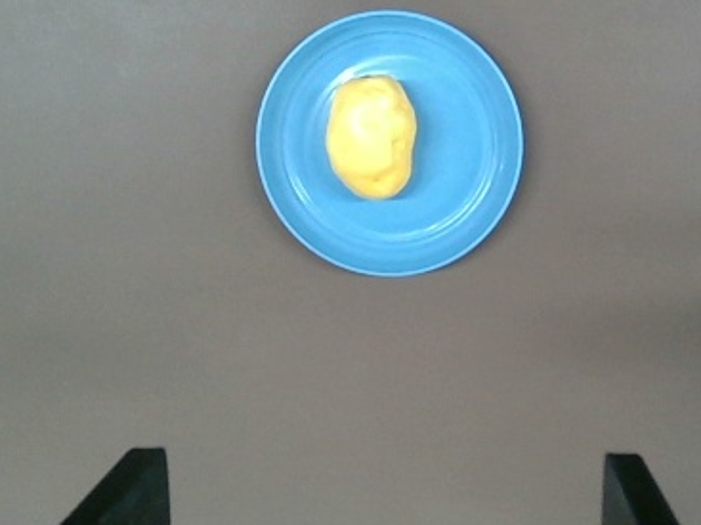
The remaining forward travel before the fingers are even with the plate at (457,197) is 417mm.
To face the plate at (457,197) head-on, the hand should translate 27mm right and 13mm up.
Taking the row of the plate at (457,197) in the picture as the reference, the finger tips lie below it.
